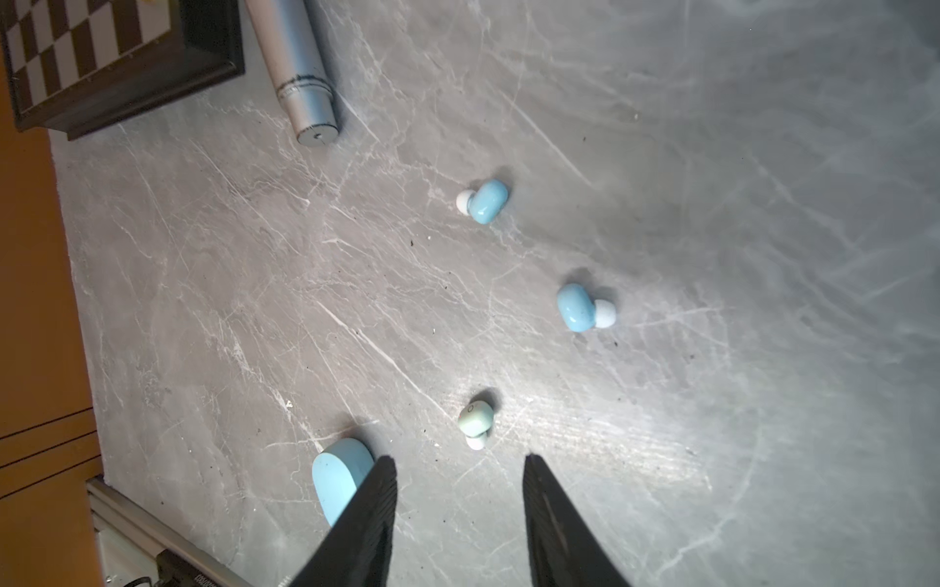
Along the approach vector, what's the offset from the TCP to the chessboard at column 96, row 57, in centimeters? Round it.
About 25 centimeters.
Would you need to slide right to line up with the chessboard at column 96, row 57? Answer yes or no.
no
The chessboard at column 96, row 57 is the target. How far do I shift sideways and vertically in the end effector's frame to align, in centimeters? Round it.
Left: 28 centimeters, then up: 12 centimeters.
